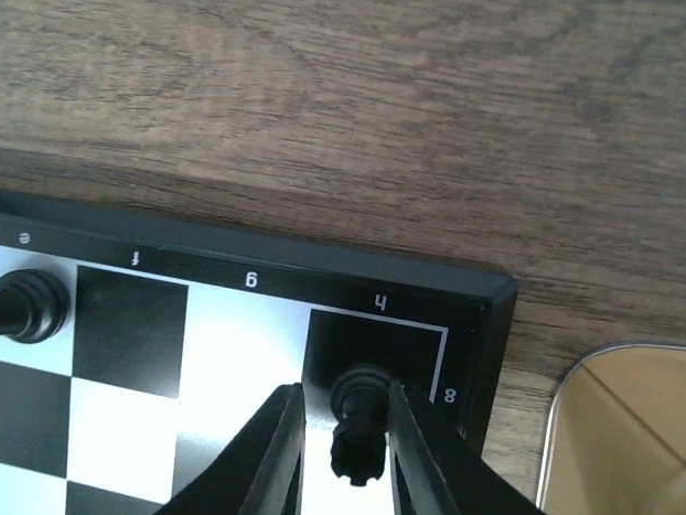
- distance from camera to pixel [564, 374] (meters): 0.115
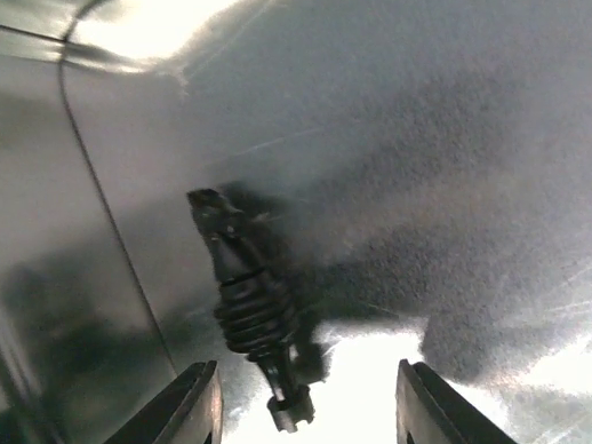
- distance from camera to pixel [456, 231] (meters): 0.095
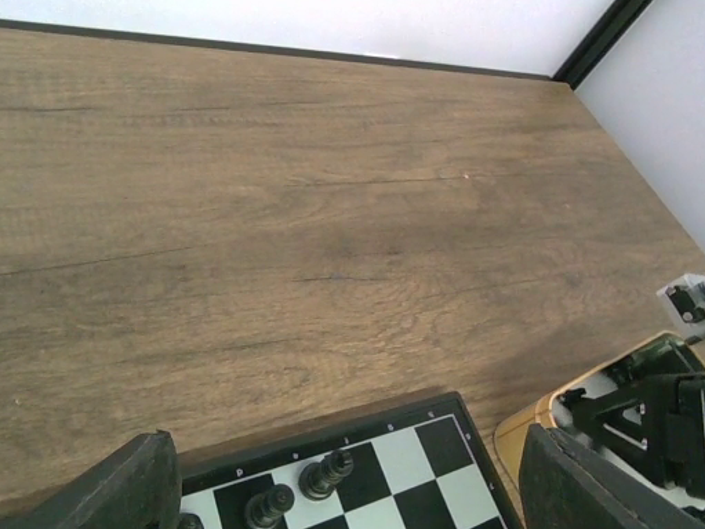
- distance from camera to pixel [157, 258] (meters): 0.350
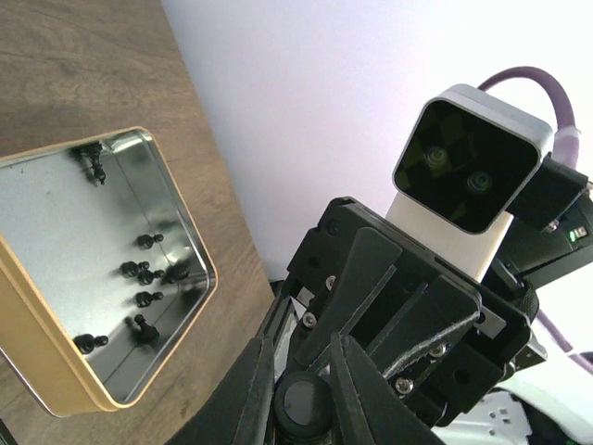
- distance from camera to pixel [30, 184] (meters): 0.278
